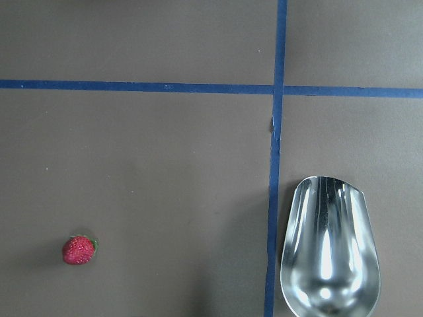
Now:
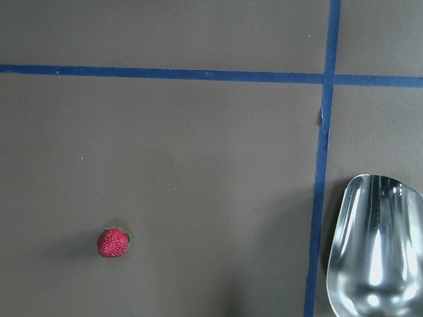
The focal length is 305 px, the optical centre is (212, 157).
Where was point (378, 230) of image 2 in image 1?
[327, 228]
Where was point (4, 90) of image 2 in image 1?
out of view
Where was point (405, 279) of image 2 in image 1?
[352, 270]
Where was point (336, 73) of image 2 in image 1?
[284, 84]
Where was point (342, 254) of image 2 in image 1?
[295, 251]
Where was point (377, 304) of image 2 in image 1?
[329, 296]
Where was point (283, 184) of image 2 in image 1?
[240, 188]
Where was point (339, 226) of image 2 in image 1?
[291, 225]
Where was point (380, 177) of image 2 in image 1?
[326, 178]
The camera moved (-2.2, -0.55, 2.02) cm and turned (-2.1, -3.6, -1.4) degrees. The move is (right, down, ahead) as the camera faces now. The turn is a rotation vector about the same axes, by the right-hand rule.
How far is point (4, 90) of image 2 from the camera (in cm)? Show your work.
Match in image 1: out of view, so can't triangulate
Depth: about 34.2 cm
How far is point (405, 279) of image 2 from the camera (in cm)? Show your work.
Match in image 1: (352, 270)
Lens distortion: small
Corrected for the turn = (352, 270) rotated by (2.1, 3.6, 1.4) degrees = (371, 264)
Disparity in x = 371 - 405 = -34 px
Pixels from centre = 371 - 212 = 159 px
Depth = (focal length * move right - pixels from centre * move ahead) / disparity = (305 * (-2.2) - 159 * 2.02) / (-34) = (-671 - 321.18) / (-34) = -992.18 / (-34) = 29.2 cm
